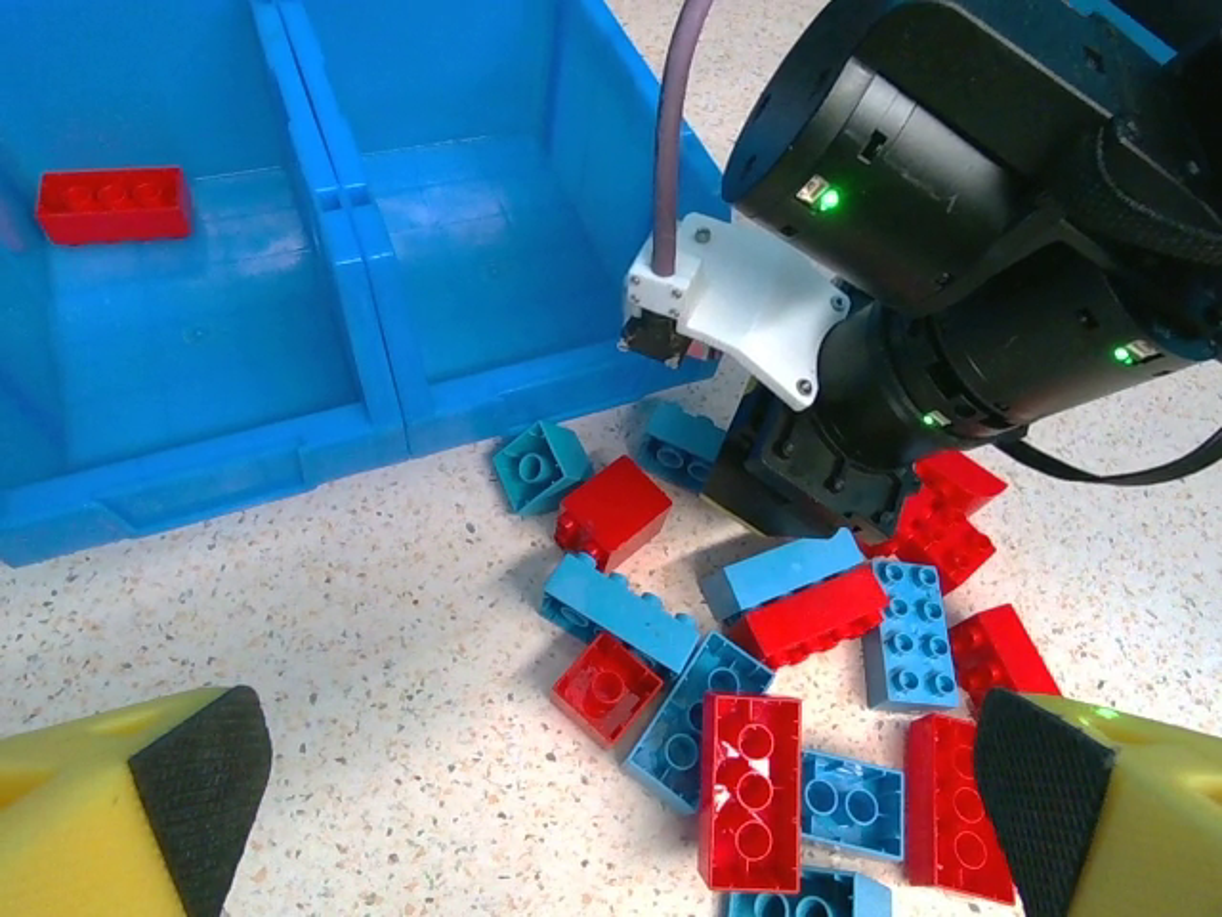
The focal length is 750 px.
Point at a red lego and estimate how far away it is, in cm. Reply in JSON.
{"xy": [753, 734], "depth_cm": 26.4}
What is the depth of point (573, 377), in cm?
32.4
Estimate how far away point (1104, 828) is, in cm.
7.0
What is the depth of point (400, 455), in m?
0.32
